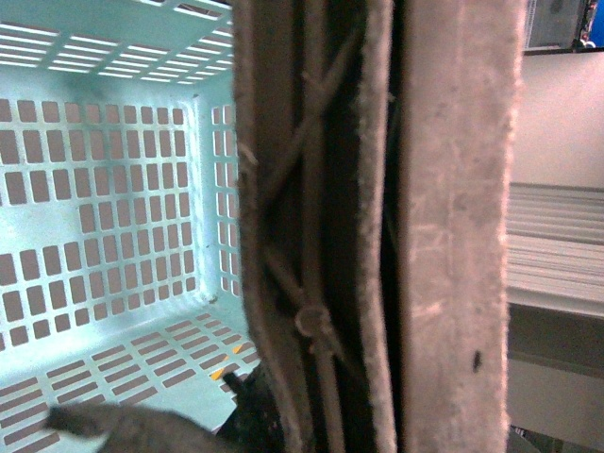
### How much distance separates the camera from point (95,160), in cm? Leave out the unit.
27.7

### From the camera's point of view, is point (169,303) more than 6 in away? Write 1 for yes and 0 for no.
1

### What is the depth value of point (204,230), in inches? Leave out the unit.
14.0

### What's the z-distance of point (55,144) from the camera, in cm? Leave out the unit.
25.7

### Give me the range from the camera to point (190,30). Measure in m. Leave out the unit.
0.204

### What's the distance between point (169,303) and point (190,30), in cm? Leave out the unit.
23.3

